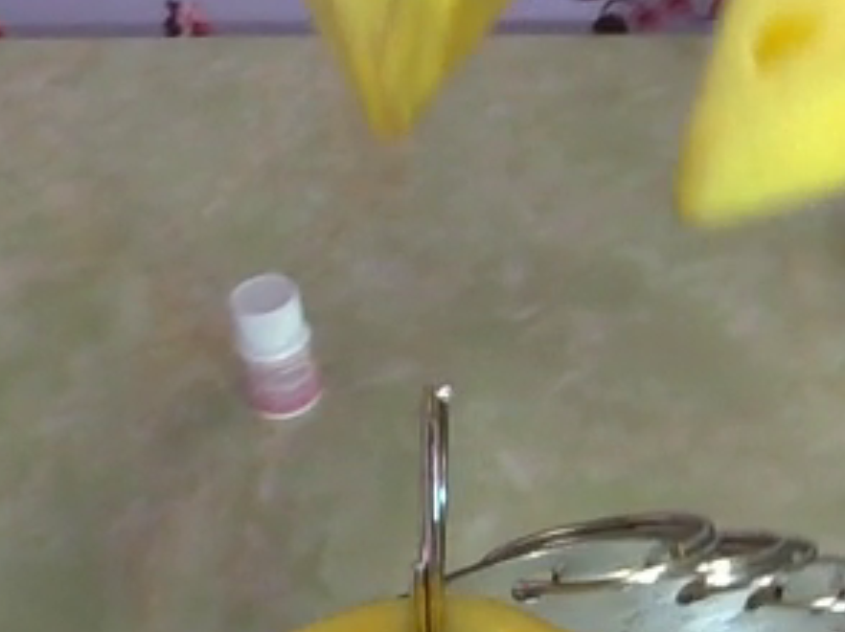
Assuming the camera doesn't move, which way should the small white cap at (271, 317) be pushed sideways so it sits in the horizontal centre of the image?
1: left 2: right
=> 2
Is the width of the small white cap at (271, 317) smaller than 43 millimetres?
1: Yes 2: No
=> 1
